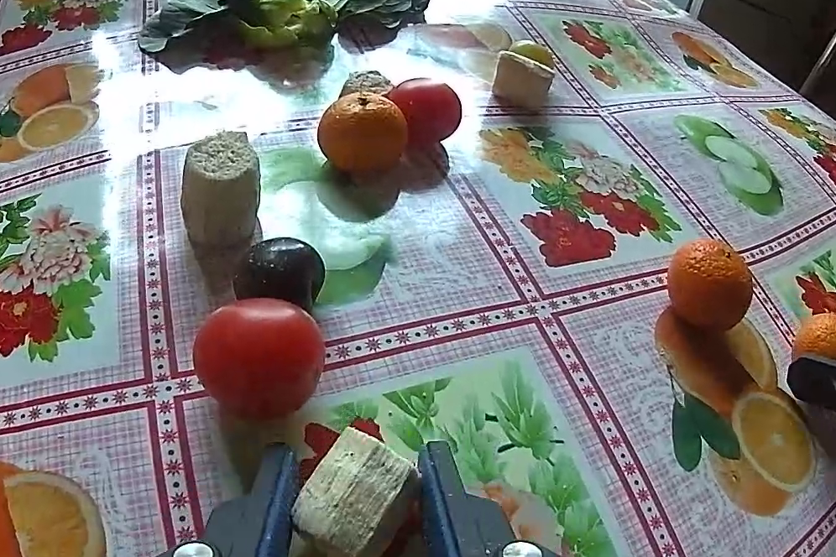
Prompt: Planning a pinch grasp: is the orange at x=364, y=131 narrower than the 0.063 meters finger gap? (Y/N)
Response: Y

